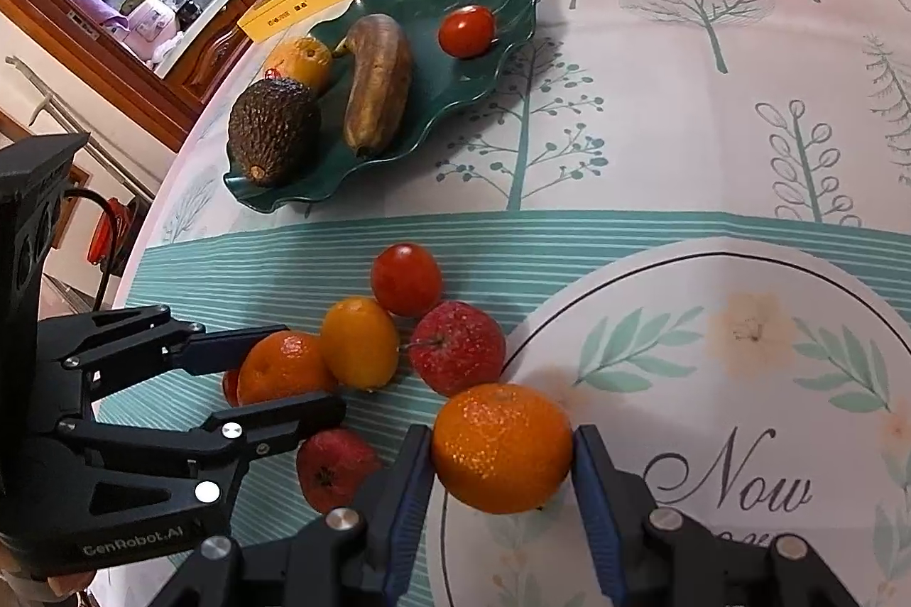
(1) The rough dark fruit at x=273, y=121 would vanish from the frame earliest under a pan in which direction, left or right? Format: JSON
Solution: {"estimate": "right"}
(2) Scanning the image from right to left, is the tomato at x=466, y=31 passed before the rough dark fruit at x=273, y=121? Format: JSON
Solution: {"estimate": "yes"}
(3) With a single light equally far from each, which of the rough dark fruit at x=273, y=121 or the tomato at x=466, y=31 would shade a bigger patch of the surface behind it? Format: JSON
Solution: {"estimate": "the rough dark fruit"}
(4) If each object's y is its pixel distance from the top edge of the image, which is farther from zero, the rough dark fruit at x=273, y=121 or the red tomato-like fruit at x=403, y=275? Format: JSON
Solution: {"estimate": "the red tomato-like fruit"}
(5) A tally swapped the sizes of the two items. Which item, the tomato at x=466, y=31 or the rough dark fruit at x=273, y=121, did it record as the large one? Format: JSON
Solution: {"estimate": "the tomato"}
